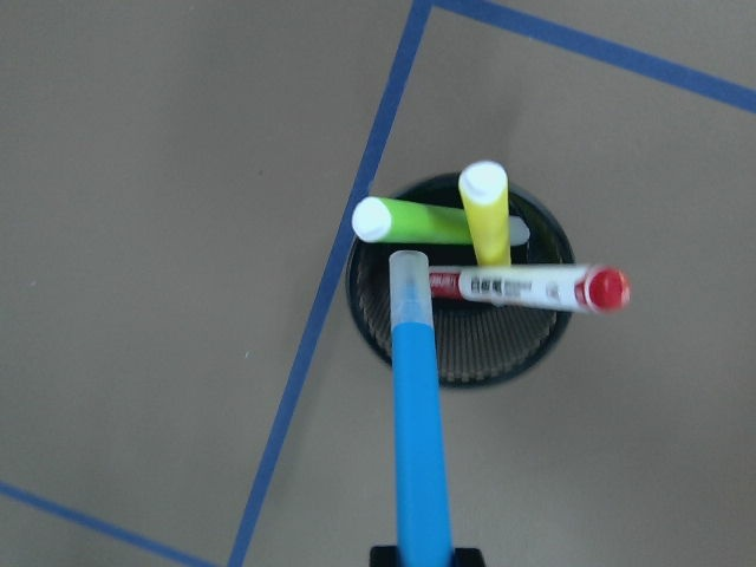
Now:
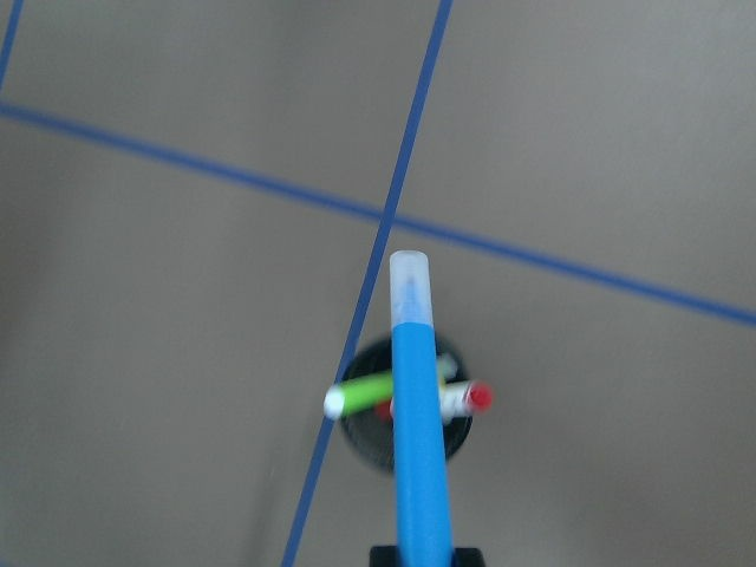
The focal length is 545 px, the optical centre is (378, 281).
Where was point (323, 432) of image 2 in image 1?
[319, 303]
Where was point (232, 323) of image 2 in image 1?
[182, 136]
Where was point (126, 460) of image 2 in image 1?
[46, 325]
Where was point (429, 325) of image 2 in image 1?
moved
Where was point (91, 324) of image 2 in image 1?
out of view
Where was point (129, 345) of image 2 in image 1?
[31, 164]
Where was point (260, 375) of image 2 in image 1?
[228, 217]
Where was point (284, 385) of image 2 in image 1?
[263, 234]
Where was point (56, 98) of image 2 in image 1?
out of view
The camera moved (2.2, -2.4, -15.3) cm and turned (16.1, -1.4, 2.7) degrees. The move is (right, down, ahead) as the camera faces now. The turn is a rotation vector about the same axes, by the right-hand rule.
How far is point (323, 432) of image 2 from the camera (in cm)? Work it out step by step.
Match in image 1: (319, 303)
Lens distortion: small
Without the rotation = (319, 303) rotated by (-16.1, 1.4, -2.7) degrees = (335, 465)
Shift in y = 465 - 432 = 33 px
Pixels from centre = 465 - 281 = 184 px
Depth = (focal length · move down - pixels from centre · move ahead) / shift = (545 · (-2.4) - 184 · (-15.3)) / 33 = (-1308 - (-2815.2)) / 33 = 1507.2 / 33 = 45.7 cm
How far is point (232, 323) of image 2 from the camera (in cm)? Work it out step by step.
Match in image 1: (182, 136)
Lens distortion: small
Without the rotation = (182, 136) rotated by (-16.1, 1.4, -2.7) degrees = (200, 302)
Shift in x = 200 - 232 = -32 px
Pixels from centre = 200 - 378 = -178 px
Depth = (focal length · move right - pixels from centre · move ahead) / shift = (545 · 2.2 - (-178) · (-15.3)) / (-32) = (1199 - 2723.4) / (-32) = -1524.4 / (-32) = 47.6 cm
